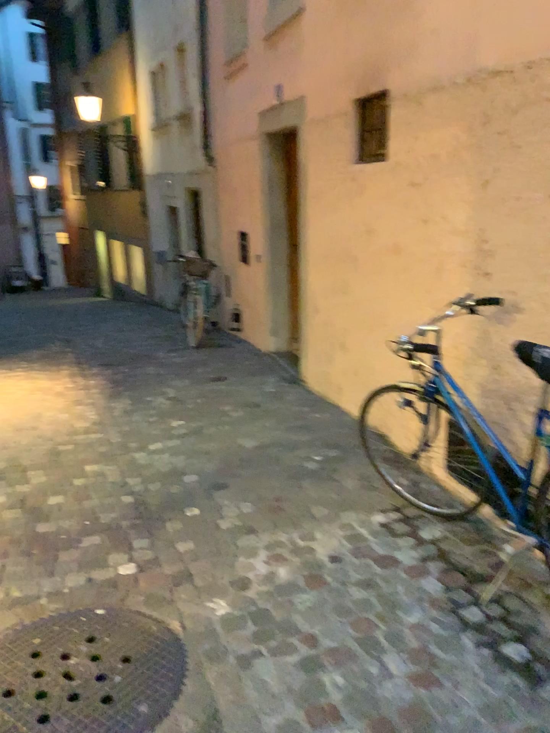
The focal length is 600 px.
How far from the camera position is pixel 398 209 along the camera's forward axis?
3.37 meters

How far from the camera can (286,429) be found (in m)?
4.00

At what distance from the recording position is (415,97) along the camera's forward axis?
10.1ft

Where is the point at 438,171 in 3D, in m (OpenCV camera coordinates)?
(0.79, -0.90, 2.91)

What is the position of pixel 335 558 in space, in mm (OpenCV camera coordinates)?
(249, 812, 2451)

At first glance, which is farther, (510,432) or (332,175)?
(332,175)

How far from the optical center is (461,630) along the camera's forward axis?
1983 mm

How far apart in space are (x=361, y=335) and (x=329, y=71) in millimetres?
1825

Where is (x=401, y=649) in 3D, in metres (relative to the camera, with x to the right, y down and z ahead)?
(0.40, 0.92, 1.90)

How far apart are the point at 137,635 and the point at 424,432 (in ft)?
4.81

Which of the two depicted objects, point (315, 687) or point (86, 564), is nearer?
point (315, 687)

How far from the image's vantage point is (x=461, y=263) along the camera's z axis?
2.79 meters

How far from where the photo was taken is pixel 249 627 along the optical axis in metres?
2.05

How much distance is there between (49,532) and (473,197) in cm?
241

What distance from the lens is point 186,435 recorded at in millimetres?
4000

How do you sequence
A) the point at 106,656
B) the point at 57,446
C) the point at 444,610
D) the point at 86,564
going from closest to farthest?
the point at 106,656, the point at 444,610, the point at 86,564, the point at 57,446

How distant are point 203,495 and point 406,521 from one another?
1031 mm

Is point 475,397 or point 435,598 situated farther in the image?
point 475,397

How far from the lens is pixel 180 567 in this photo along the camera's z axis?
2438 millimetres

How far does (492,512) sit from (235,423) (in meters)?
1.96

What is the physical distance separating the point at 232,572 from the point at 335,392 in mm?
2401

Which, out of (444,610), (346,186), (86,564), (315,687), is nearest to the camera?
(315,687)

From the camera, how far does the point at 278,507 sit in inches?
115
